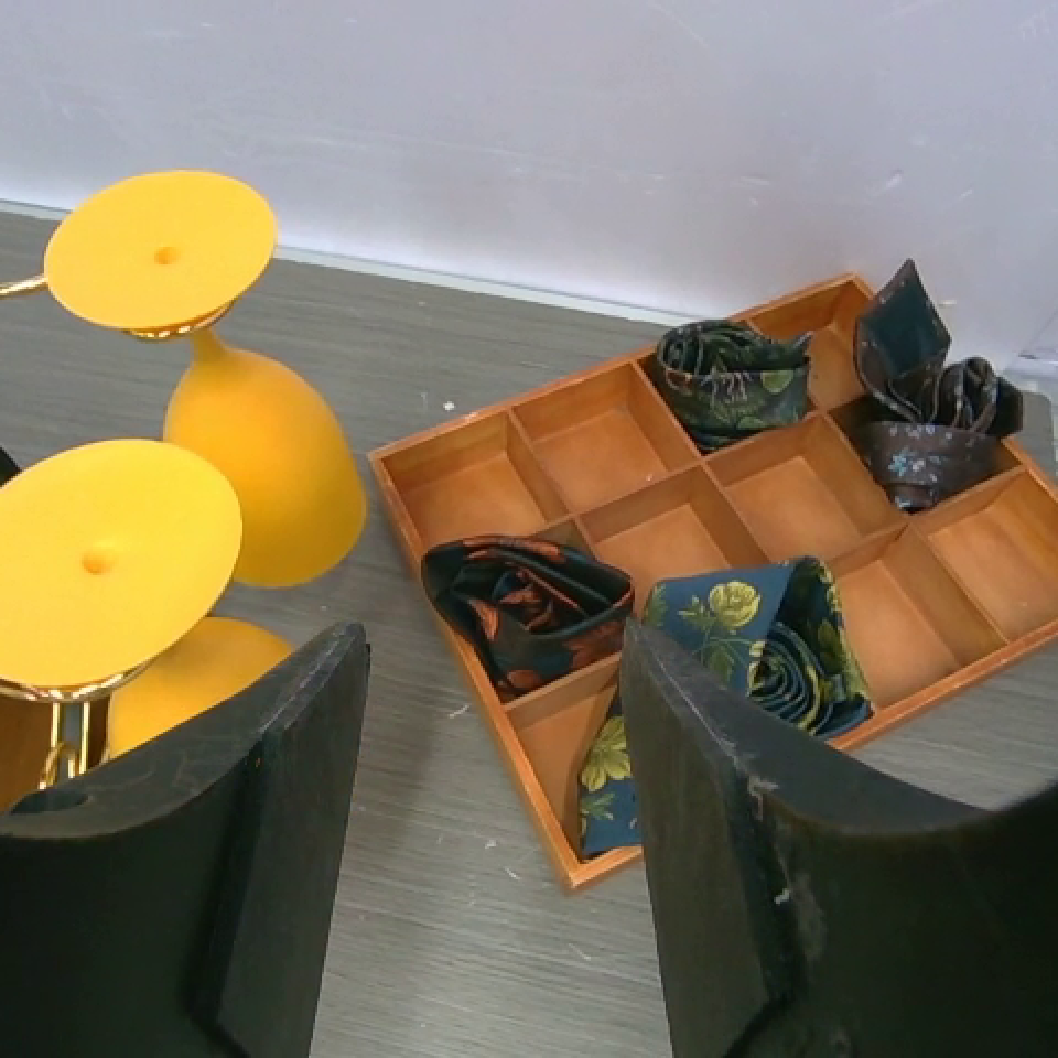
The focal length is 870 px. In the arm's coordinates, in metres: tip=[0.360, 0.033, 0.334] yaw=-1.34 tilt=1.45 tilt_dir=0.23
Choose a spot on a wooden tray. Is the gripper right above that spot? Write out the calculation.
Wooden tray: pixel (953, 589)
Spot straight below the gripper: (492, 933)
Offset right in the picture ~ 0.245 m
Offset up in the picture ~ 0.162 m
Picture right, in the arm's axes = (cos(yaw), sin(yaw)) = (cos(-1.34), sin(-1.34)) = (0.229, -0.973)
Picture up, in the arm's axes = (-sin(yaw), cos(yaw)) = (0.973, 0.229)
Move = offset right * picture right + offset up * picture up = 0.245 * (0.229, -0.973) + 0.162 * (0.973, 0.229) = (0.214, -0.201) m
New position = tip + move = (0.360, 0.033) + (0.214, -0.201) = (0.574, -0.168) m
Length of the move = sqrt(0.214**2 + (-0.201)**2) = 0.294 m
Lined up (within 0.02 m)? 0.294 >= 0.02, so no
